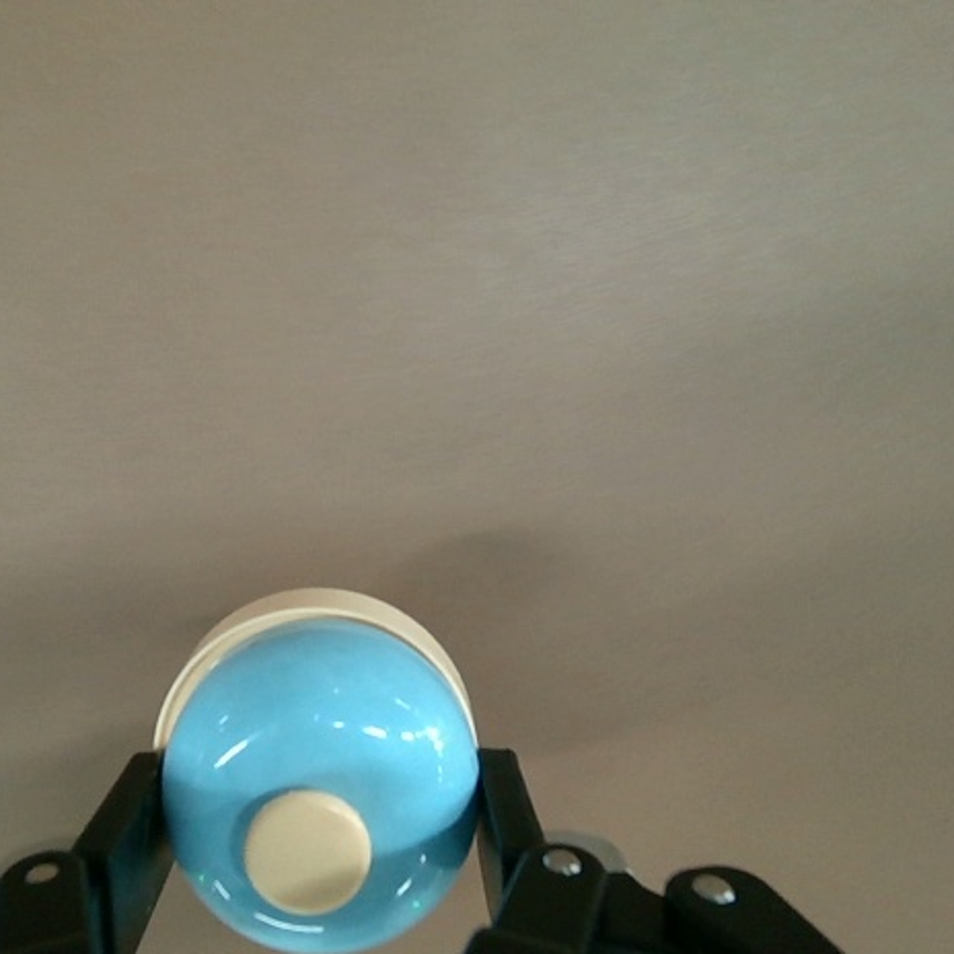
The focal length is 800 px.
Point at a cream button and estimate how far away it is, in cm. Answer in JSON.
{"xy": [309, 852], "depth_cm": 11.7}
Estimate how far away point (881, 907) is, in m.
0.225
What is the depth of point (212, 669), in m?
0.136
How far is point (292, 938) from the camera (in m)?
0.125
